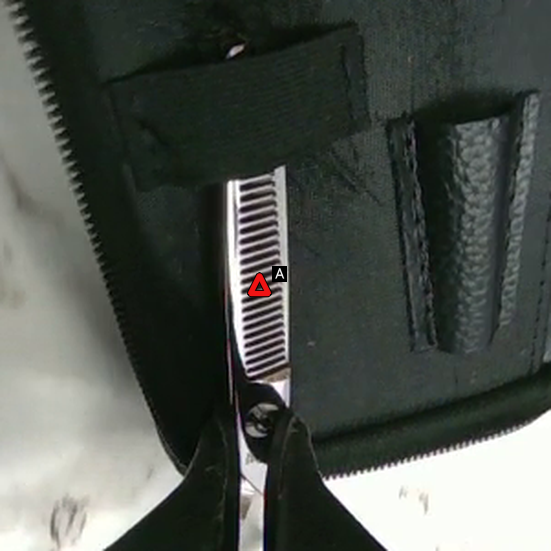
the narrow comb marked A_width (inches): 0.4
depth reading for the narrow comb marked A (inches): 5.3
